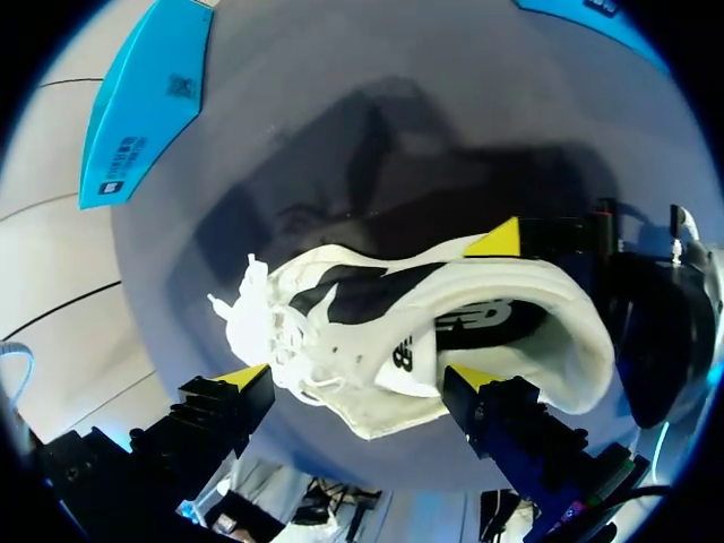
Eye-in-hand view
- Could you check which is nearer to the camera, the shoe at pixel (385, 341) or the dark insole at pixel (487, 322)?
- the shoe
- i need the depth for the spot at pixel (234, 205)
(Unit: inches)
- 8.9 inches
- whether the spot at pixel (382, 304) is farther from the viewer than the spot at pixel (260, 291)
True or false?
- false
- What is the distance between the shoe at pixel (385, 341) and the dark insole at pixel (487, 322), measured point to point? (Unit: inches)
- 3.4 inches
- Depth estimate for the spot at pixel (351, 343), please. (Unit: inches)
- 4.2 inches
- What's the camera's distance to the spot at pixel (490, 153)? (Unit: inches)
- 5.6 inches
